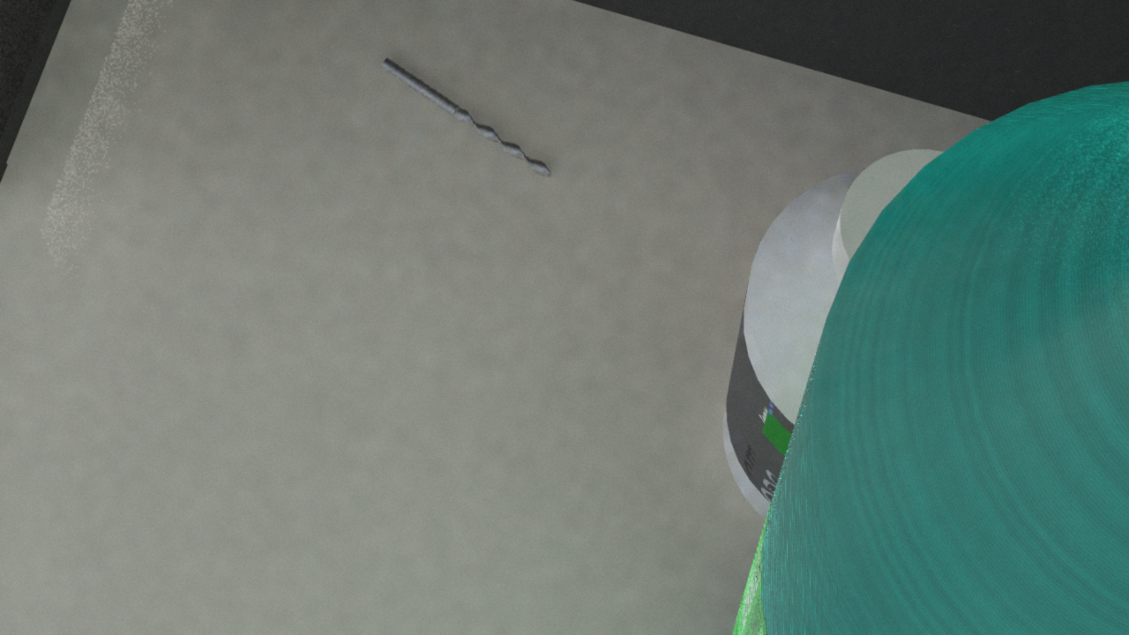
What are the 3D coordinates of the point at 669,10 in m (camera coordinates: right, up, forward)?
(0.026, 0.075, 0.501)

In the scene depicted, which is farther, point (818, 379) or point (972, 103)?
point (972, 103)

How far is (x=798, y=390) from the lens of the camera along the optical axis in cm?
38.5

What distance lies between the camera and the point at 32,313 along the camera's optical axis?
0.486 metres

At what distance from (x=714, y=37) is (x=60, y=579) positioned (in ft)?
0.668

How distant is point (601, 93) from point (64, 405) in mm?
150

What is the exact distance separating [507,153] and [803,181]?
7.2cm

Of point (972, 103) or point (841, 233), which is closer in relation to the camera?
point (841, 233)

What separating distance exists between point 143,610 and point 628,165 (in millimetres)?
155

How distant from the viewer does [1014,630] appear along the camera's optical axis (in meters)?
0.207

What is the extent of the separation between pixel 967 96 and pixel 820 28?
0.040 metres

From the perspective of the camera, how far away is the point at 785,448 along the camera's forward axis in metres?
0.413

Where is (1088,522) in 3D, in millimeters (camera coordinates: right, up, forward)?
(50, -20, 195)

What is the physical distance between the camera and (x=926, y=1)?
18.08 inches

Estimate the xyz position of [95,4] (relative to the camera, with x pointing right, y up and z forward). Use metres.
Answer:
(-0.118, 0.079, 0.515)

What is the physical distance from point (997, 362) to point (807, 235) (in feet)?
0.603

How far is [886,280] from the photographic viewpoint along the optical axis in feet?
0.741

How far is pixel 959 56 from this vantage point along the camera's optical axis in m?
0.476

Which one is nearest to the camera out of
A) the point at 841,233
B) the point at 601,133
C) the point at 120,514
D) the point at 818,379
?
the point at 818,379

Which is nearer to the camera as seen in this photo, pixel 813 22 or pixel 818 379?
pixel 818 379

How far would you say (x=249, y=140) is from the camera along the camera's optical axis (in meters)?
0.501

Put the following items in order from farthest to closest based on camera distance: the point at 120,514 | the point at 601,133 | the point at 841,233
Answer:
the point at 601,133 → the point at 120,514 → the point at 841,233

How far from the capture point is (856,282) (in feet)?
0.761
